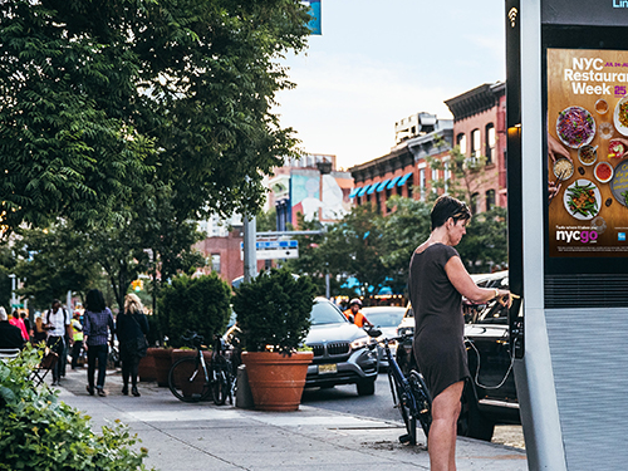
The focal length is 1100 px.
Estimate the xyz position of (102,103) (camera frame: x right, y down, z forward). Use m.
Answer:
(-2.76, -1.72, 14.33)

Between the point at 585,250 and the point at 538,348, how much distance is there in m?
0.71

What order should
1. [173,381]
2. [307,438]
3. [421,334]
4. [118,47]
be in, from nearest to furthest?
[421,334]
[307,438]
[118,47]
[173,381]

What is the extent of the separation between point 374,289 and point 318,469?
49537 mm

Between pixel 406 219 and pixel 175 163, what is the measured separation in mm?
35522

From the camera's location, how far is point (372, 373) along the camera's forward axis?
18296 mm

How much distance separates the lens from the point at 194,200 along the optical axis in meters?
18.6

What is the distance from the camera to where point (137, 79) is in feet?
50.6

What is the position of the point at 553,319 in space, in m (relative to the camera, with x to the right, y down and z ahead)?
(1.51, 0.53, 6.89)

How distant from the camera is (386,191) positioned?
70458 mm

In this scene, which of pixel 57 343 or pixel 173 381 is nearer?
pixel 173 381

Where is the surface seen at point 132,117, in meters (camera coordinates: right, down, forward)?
(-2.55, -1.66, 15.43)

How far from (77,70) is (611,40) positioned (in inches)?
320

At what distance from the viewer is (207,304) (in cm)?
1864

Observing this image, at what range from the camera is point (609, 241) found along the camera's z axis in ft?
23.1

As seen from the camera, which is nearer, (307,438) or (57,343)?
(307,438)

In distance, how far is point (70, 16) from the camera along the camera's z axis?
14.3 m

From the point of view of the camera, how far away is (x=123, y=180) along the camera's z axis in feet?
45.7

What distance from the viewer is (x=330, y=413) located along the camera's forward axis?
48.0ft

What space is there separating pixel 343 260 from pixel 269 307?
42407 mm

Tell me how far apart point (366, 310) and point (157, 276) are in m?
6.83

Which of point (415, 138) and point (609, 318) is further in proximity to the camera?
point (415, 138)

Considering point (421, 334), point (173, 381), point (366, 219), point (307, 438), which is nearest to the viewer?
point (421, 334)
